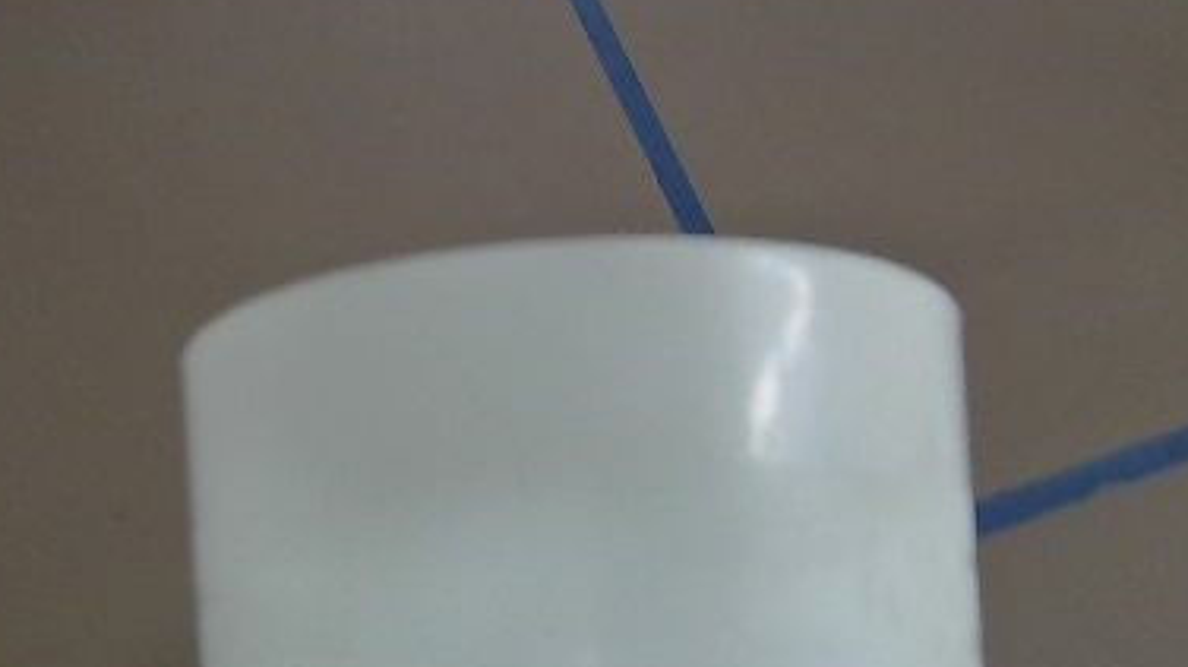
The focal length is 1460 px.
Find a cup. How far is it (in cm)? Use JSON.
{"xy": [592, 605], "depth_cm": 9.6}
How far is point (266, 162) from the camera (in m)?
0.401
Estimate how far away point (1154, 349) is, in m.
0.442
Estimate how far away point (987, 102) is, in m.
0.483
